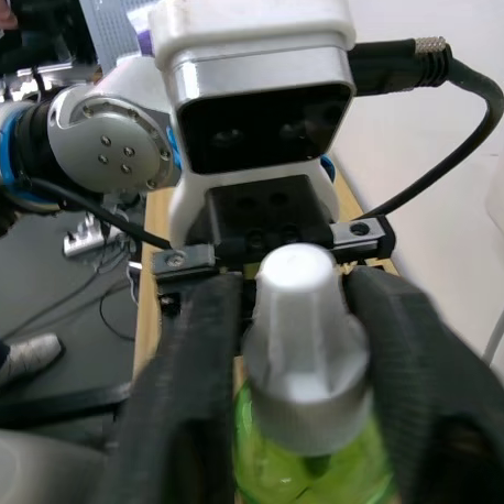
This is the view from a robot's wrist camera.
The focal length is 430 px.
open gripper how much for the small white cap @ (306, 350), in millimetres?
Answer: 26 millimetres.
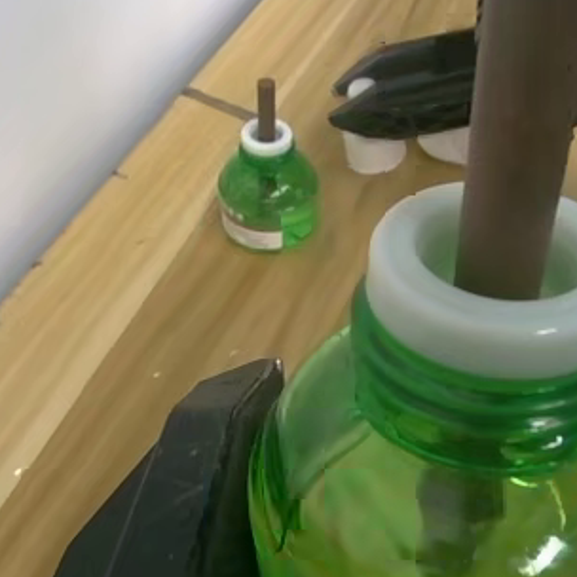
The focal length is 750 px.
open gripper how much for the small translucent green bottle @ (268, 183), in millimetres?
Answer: 43 millimetres.
